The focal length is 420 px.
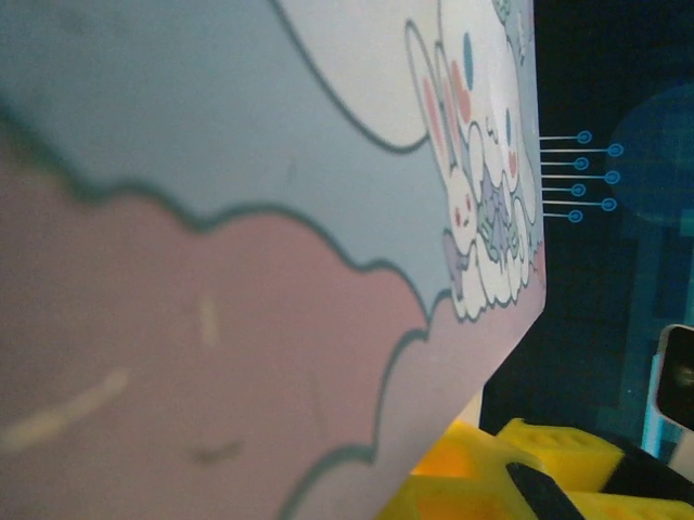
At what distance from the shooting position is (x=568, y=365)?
0.596 meters

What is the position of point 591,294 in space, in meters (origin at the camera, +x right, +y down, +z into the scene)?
(0.341, 0.048, 0.584)

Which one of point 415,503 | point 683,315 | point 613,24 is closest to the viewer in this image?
point 415,503

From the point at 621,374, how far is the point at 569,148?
1.048 ft

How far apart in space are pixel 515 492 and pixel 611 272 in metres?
0.619

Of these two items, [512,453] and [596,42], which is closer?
[512,453]

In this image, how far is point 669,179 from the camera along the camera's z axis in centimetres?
54.1

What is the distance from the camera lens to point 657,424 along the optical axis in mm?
543

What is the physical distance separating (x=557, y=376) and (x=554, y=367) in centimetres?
1.3

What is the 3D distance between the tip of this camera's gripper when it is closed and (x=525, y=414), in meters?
0.624

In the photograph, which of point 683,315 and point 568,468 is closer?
point 568,468

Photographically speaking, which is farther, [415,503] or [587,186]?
[587,186]

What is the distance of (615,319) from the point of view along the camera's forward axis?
0.569m

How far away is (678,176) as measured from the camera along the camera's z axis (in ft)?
1.762

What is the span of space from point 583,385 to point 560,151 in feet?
1.095

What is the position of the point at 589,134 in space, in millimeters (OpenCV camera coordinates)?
(340, -175, 587)

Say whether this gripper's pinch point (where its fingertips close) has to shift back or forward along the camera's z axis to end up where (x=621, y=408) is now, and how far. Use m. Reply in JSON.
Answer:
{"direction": "forward", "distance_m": 0.470}

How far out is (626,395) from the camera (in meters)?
0.562

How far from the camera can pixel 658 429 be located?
1.783 ft

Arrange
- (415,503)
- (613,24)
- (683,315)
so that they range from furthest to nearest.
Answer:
(613,24) → (683,315) → (415,503)

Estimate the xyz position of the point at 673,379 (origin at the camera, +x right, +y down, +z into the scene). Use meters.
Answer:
(0.138, 0.051, 0.176)

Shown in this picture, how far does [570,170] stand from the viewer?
59.7 centimetres

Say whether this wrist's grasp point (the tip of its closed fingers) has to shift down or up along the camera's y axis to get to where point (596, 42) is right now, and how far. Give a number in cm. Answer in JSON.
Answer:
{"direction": "up", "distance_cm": 33.7}

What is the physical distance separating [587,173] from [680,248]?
149 mm

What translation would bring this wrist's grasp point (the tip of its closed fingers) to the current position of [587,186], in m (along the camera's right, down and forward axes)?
(0.336, -0.136, 0.494)

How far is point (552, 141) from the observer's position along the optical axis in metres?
0.610
